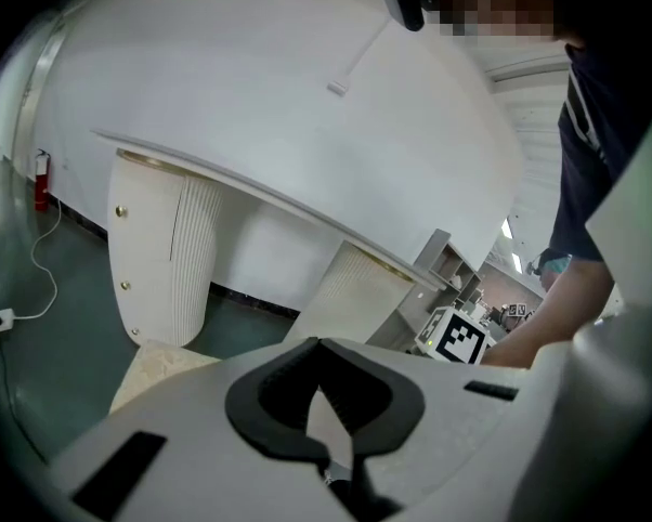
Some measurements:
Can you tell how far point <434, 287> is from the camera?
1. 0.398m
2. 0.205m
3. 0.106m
1. 0.398m
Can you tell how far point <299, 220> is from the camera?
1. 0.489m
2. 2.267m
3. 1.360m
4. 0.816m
4. 0.816m
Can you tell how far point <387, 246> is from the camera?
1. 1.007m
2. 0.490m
1. 1.007m
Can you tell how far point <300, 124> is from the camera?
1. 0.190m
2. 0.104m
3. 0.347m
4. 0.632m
4. 0.632m
